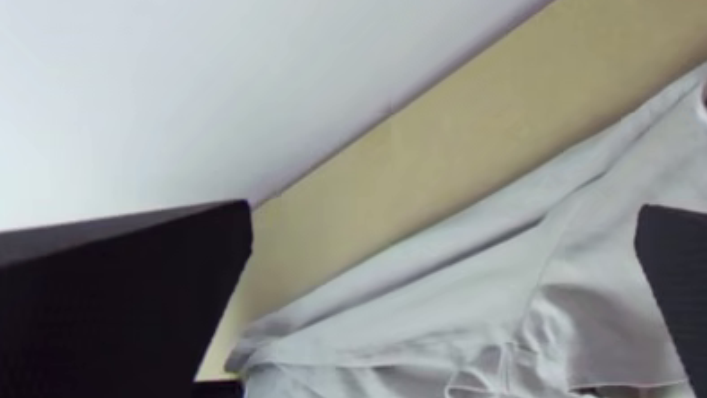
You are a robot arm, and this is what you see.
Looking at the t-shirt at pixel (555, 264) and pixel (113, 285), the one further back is the t-shirt at pixel (555, 264).
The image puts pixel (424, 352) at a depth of 48.5 cm.
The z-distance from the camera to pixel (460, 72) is 50.0 cm.
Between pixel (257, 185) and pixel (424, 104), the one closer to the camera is pixel (424, 104).
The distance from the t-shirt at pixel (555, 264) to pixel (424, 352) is 14.9 cm.
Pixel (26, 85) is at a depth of 50.5 cm.
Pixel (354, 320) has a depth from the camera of 56.2 cm.
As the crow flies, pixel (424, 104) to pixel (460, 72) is 4.8 cm.
